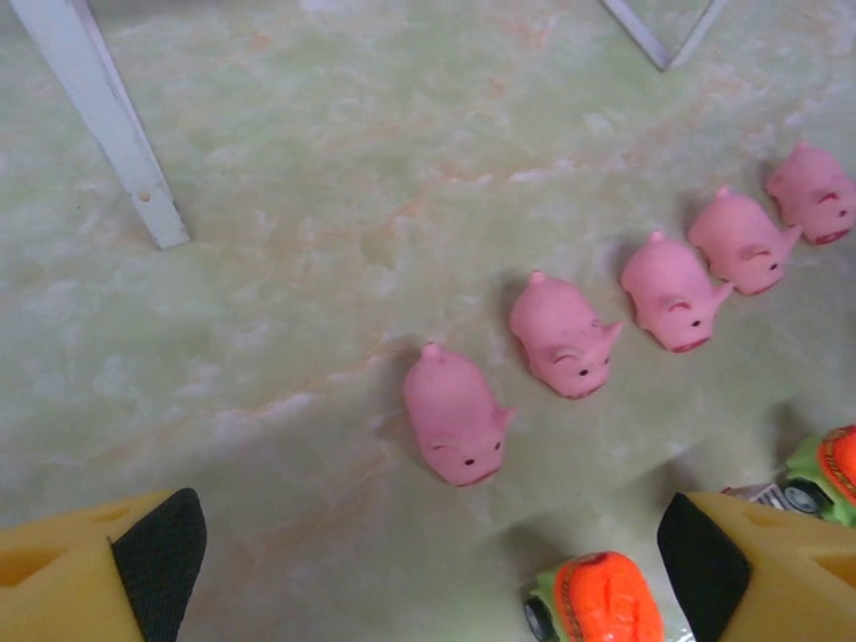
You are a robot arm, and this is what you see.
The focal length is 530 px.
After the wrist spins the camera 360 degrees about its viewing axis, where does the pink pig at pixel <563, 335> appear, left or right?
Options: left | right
right

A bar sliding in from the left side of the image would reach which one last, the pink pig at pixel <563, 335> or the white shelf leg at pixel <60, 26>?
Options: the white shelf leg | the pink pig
the pink pig

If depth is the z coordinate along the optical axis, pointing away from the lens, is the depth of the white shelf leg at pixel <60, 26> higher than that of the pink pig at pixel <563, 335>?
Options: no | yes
no

